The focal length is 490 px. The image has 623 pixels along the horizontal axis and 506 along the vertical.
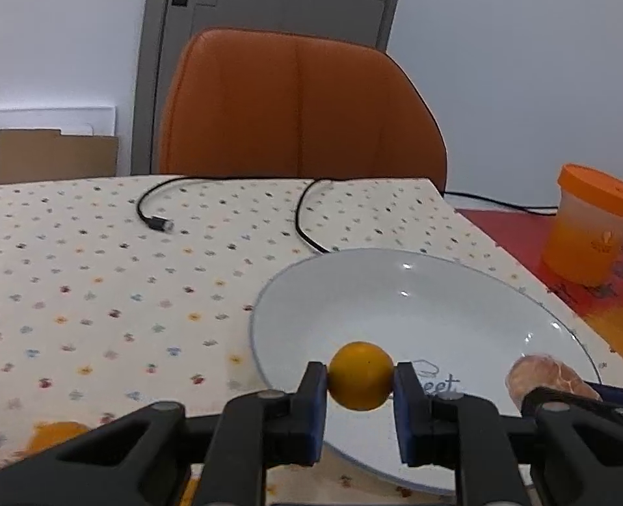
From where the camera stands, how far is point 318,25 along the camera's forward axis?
1.602 meters

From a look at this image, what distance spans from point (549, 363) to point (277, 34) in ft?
2.141

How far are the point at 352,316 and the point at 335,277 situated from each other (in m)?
0.028

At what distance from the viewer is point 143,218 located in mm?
413

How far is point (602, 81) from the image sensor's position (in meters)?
0.859

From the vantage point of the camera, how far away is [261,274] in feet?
1.207

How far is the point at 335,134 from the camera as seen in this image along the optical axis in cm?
74.4

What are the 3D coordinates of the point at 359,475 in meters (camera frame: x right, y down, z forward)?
(0.022, 0.109, 0.220)

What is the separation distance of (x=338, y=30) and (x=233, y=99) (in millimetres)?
1200

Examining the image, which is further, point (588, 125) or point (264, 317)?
point (588, 125)

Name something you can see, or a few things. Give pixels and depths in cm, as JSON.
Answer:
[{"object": "orange chair", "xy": [296, 112], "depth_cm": 71.2}, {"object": "white plate", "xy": [420, 294], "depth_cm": 33.7}, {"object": "orange-lidded cup", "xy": [596, 229], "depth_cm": 42.0}, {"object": "small orange fruit", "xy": [361, 375], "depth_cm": 13.8}]

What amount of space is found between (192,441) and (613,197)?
0.445 m

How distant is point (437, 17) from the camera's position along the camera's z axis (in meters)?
1.412

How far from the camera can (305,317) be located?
293mm

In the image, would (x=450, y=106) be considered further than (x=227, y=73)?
Yes

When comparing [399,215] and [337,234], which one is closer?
[337,234]

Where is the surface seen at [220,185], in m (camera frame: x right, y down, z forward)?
(-0.097, -0.072, 0.505)

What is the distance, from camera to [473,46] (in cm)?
126.0
